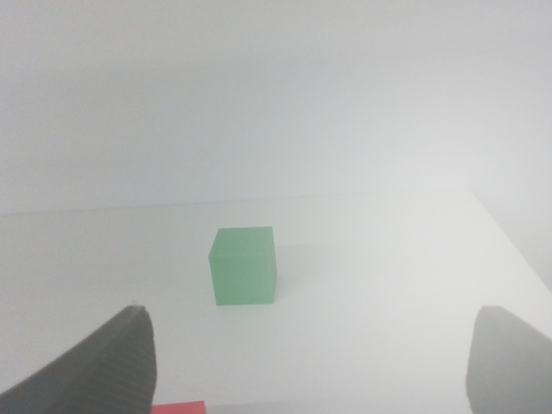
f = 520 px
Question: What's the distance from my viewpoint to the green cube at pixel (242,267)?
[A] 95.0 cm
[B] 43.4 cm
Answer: [B] 43.4 cm

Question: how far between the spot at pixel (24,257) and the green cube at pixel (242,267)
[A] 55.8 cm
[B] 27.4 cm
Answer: [B] 27.4 cm

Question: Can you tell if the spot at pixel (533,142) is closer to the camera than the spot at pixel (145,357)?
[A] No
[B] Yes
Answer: [A] No

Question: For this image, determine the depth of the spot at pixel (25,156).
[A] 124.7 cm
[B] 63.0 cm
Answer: [B] 63.0 cm

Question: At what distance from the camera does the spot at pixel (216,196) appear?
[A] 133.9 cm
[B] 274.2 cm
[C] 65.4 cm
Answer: [C] 65.4 cm

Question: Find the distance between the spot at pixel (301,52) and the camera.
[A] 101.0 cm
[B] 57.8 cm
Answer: [B] 57.8 cm

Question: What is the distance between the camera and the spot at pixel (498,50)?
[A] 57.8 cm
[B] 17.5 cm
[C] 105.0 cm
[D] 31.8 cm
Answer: [A] 57.8 cm

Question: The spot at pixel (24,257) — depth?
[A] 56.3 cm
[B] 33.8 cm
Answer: [A] 56.3 cm

